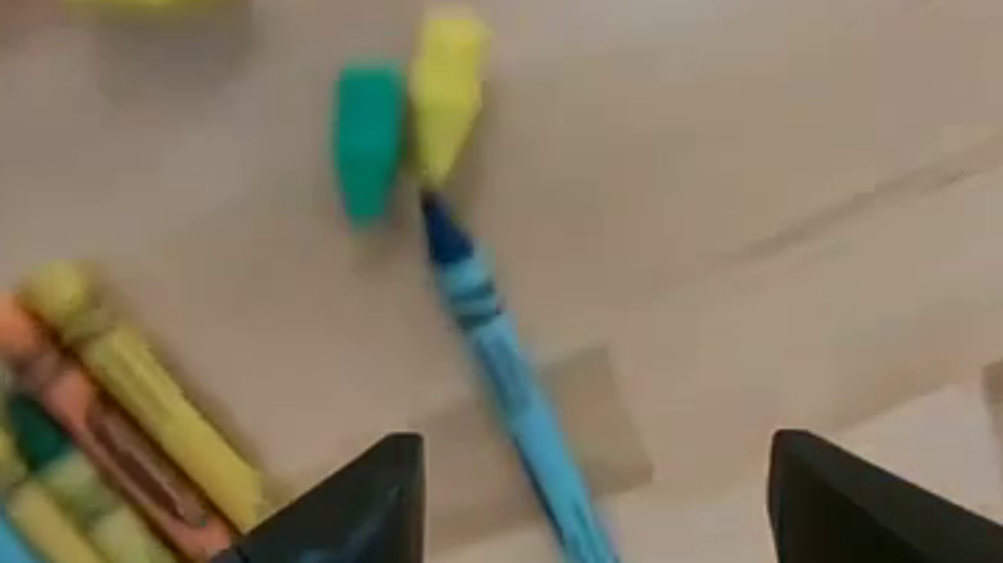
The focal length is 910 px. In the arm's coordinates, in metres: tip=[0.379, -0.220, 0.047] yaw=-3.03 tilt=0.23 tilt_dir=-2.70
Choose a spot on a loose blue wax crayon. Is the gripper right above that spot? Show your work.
Loose blue wax crayon: pixel (519, 411)
Going straight down, the gripper lands at: (517, 353)
Error right in the picture ≈ 0.000 m
Error up in the picture ≈ -0.011 m
Picture right, in the arm's axes = (cos(yaw), sin(yaw)) = (cos(-3.03), sin(-3.03)) = (-0.994, -0.111)
Picture up, in the arm's axes = (-sin(yaw), cos(yaw)) = (0.111, -0.994)
Move = error right * picture right + error up * picture up = 0.000 * (-0.994, -0.111) + (-0.011) * (0.111, -0.994) = (-0.001, 0.011) m
New position = tip + move = (0.379, -0.220) + (-0.001, 0.011) = (0.378, -0.209) m
Length of the move = sqrt((-0.001)^2 + 0.011^2) = 0.011 m
Lined up (within 0.02 m)? 0.011 < 0.02, so yes
